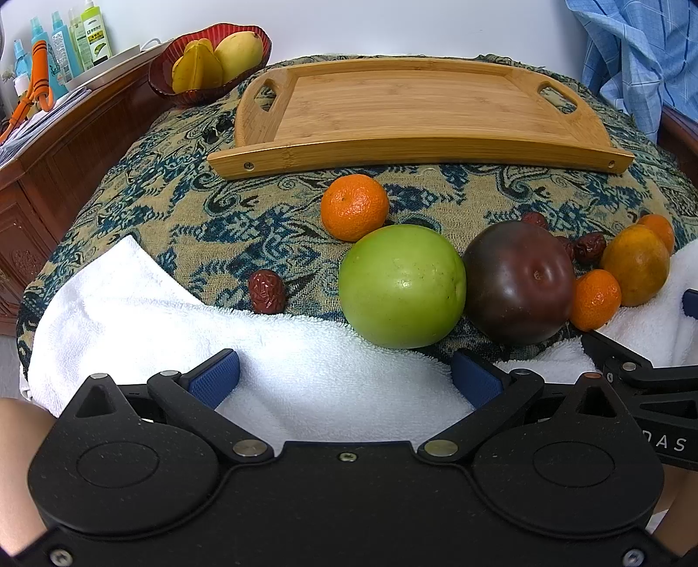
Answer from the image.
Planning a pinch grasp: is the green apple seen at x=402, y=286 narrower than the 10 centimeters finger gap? yes
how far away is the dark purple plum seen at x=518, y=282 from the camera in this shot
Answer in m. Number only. 0.133
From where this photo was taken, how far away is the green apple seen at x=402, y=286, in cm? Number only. 12.9
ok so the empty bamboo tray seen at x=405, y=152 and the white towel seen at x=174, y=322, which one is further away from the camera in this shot empty bamboo tray
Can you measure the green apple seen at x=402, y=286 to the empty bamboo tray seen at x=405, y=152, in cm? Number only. 13.8
